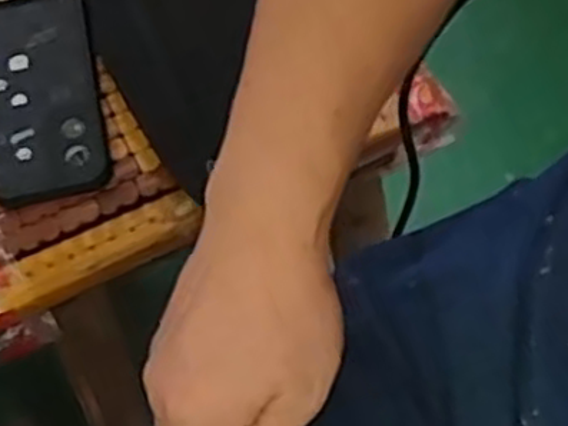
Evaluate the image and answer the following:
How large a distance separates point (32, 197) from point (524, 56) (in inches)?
31.16

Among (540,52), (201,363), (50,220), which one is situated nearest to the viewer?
(201,363)

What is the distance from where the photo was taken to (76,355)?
2.365ft

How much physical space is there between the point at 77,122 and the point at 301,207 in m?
0.287

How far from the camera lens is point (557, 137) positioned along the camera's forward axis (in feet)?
4.092

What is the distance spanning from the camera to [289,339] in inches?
14.08

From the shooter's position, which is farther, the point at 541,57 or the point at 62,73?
the point at 541,57

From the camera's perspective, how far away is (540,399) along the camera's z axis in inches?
15.12

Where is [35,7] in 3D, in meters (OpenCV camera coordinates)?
(-0.179, -0.147, 0.657)

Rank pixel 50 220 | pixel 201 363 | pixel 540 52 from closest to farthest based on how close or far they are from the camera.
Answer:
pixel 201 363
pixel 50 220
pixel 540 52

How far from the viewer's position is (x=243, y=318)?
357 mm

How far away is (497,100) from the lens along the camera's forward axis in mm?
1210

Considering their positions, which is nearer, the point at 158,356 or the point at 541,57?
the point at 158,356

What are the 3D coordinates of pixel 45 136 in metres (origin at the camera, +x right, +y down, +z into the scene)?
(-0.159, -0.051, 0.606)

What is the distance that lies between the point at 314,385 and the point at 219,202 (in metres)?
0.084

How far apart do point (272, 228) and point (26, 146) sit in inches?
11.73

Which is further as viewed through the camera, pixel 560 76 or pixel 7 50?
pixel 560 76

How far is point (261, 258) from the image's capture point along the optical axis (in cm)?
36.1

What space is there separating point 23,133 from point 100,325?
17.4 centimetres

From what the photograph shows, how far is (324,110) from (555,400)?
0.146m

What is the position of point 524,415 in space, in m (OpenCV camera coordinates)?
(0.107, 0.090, 0.407)

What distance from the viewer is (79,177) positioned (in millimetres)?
593

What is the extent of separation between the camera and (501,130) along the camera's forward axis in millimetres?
1227
